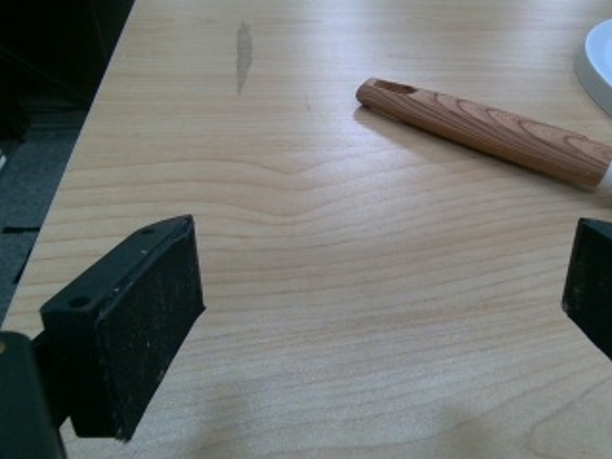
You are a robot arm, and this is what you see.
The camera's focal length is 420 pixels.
**Question:** what depth is the spoon seen at (494, 134) at
Answer in cm.
**Answer:** 17.7

**Question:** What distance is the spot at pixel (203, 377) from the camera at in cm?
**Answer:** 12.1

**Question:** Could you estimate how far the spot at pixel (197, 433) is from the camera in cm?
**Answer:** 11.1

**Question:** Looking at this photo, is the spot at pixel (410, 109) or the spot at pixel (339, 414) farther from where the picture was taken?
**Answer:** spot at pixel (410, 109)

